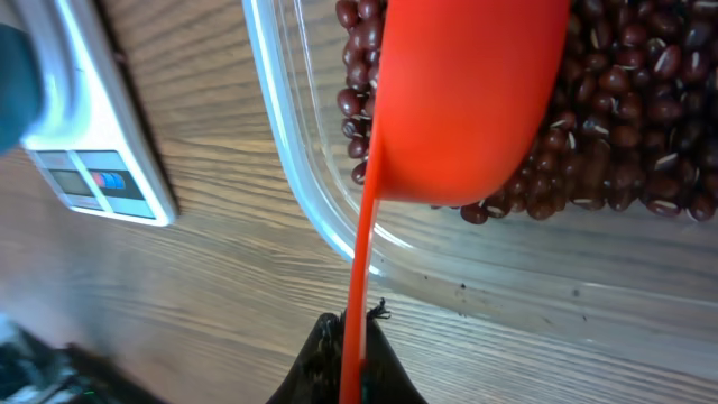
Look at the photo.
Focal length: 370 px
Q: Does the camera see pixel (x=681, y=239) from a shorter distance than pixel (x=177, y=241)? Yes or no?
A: yes
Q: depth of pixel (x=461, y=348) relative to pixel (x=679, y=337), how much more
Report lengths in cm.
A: 5.5 cm more distance.
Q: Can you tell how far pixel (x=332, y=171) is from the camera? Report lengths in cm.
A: Pixel (x=332, y=171) sits about 18.3 cm away.
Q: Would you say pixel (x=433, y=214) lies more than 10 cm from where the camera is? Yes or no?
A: yes
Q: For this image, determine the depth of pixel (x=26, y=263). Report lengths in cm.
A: 54.1 cm from the camera.
